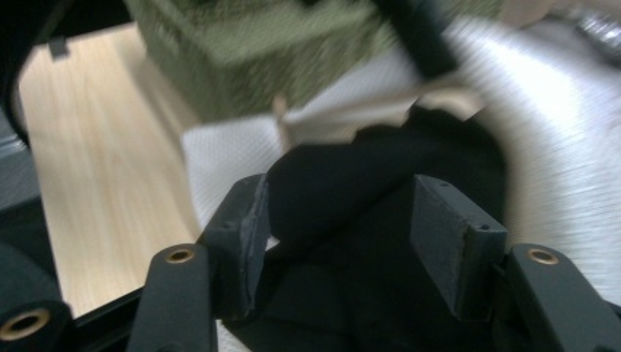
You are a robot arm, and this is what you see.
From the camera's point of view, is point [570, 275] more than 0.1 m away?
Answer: no
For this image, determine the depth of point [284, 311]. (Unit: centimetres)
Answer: Looks like 21.9 cm.
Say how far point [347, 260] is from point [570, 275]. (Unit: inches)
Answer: It's about 7.3 in.
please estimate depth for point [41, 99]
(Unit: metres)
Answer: Around 0.351 m.
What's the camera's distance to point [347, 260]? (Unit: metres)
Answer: The camera is 0.239 m from point [347, 260].
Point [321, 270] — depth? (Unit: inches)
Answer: About 9.3 in.
